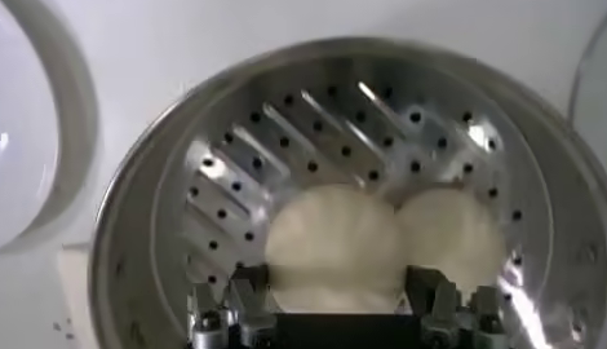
1. Measure how far the point at (211, 39) and the point at (279, 95) are from each other. Answer in millimetres. Just the number.
174
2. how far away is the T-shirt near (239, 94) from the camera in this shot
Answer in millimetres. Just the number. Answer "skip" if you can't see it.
skip
3. how far apart the point at (151, 259) and the perforated steamer floor near (287, 129)
Answer in millimetres. Just the number. Answer "skip" if you can't see it.
132
4. I'm trying to tell which is farther from the camera, the point at (119, 229) or the point at (236, 200).
point at (236, 200)
